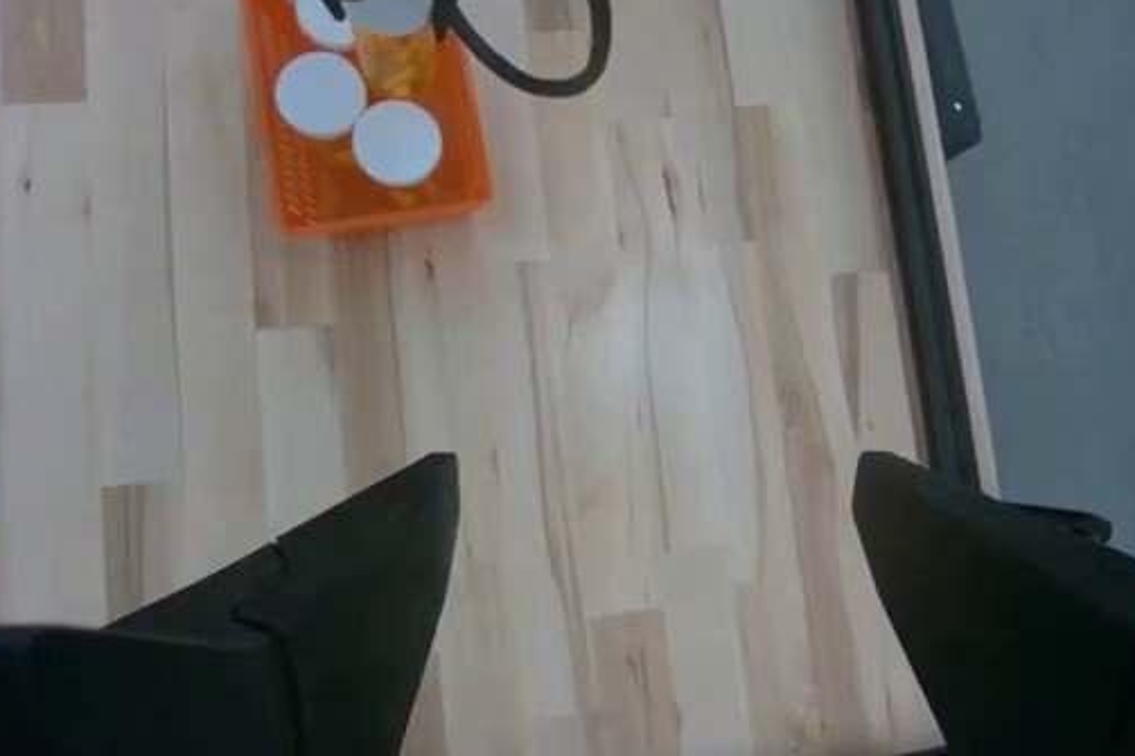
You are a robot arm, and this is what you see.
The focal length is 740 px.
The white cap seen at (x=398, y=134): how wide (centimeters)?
Looks like 4.4 centimeters.
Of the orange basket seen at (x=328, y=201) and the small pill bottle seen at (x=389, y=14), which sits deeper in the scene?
The orange basket is further.
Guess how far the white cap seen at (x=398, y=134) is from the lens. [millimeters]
Depth: 377 millimeters.
